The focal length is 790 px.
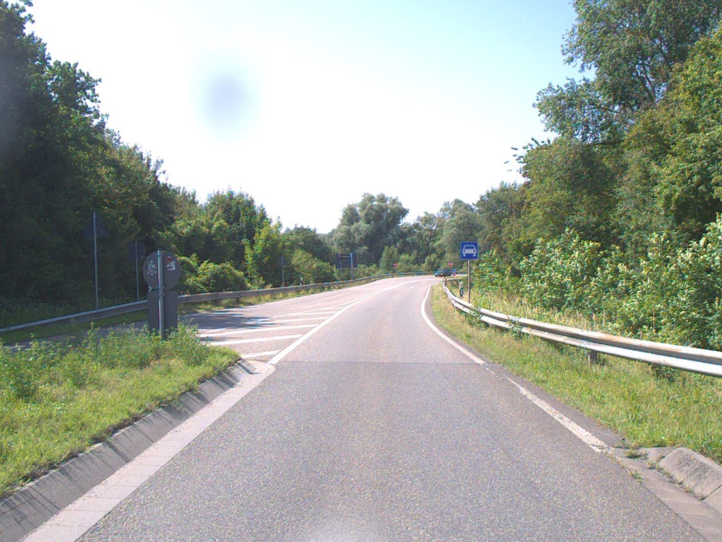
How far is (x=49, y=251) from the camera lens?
28.3 metres

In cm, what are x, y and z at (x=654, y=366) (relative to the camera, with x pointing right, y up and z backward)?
(450, -139, -1208)

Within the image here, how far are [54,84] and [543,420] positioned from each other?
24.8 meters

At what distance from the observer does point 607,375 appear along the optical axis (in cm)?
1110

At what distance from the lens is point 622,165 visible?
108 ft

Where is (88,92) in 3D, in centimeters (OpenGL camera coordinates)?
(-996, 621, -2891)

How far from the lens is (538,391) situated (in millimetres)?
10269

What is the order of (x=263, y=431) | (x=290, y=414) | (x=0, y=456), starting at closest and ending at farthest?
(x=0, y=456), (x=263, y=431), (x=290, y=414)

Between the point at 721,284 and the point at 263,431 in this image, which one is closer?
the point at 263,431

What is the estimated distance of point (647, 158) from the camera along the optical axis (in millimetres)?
26659

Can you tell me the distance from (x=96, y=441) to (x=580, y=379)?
272 inches

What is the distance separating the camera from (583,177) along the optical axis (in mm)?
32934

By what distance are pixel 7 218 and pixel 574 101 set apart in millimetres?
22530

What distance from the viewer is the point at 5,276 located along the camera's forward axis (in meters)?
25.8

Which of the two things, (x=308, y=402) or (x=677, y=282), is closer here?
(x=308, y=402)

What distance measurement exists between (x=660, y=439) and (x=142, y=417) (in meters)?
4.68

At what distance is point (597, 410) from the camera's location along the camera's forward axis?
8.45m

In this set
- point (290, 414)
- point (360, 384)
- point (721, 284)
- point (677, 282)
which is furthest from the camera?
point (677, 282)

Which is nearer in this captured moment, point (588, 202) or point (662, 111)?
point (662, 111)

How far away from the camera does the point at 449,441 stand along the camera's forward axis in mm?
7036

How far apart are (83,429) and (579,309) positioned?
64.9 ft

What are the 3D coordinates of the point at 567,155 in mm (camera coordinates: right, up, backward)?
(8512, 4518, -32423)

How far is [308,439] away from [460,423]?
5.67 feet
